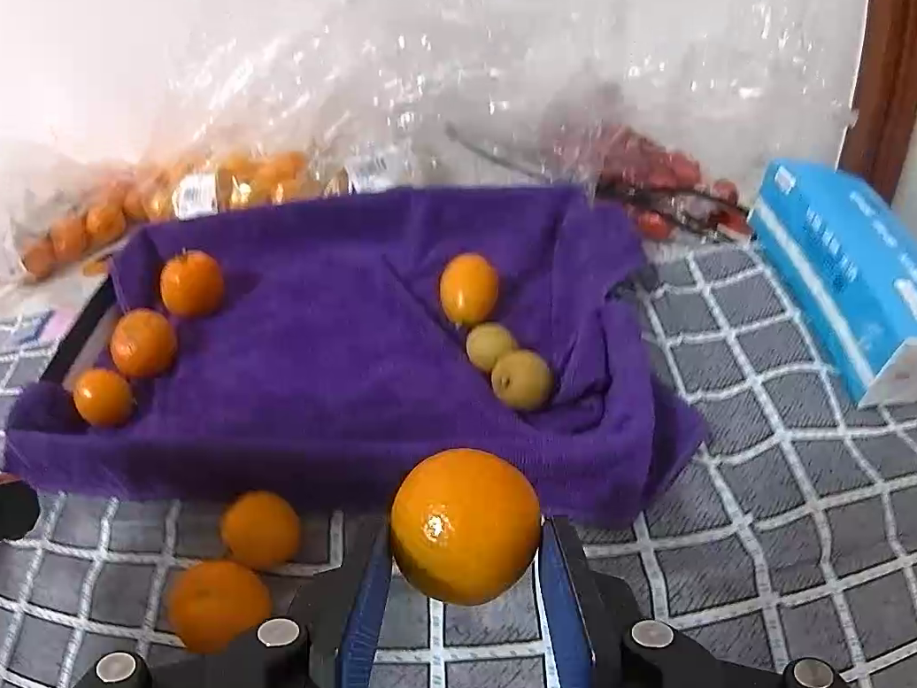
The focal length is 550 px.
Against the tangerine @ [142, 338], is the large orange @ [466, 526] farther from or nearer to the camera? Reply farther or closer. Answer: closer
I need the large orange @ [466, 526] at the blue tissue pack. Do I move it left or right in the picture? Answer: right
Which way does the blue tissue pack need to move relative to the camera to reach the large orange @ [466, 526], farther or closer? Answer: closer
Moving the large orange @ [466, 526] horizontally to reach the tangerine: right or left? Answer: left
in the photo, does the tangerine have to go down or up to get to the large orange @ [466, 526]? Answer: down
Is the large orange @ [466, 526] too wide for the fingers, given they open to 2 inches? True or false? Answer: false
